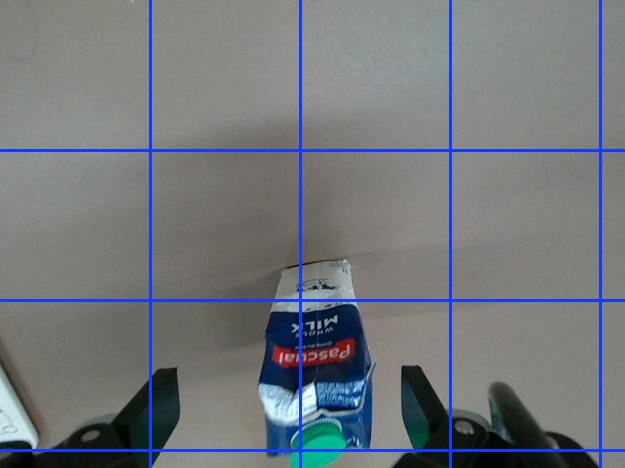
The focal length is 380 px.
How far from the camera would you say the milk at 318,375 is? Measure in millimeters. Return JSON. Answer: {"value_mm": 226}
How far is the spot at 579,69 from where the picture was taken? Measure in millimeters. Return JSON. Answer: {"value_mm": 336}
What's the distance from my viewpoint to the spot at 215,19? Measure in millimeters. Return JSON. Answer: {"value_mm": 330}
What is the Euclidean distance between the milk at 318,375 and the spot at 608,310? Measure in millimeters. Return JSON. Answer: {"value_mm": 378}
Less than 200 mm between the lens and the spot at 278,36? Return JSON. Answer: {"value": false}
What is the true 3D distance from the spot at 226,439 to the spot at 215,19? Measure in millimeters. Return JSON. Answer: {"value_mm": 495}
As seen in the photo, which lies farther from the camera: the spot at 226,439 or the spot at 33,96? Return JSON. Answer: {"value": "spot at 226,439"}
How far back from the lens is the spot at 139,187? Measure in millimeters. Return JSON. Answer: {"value_mm": 385}
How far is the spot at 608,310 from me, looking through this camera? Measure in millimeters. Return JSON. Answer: {"value_mm": 418}
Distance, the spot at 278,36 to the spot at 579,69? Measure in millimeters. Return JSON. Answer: {"value_mm": 271}
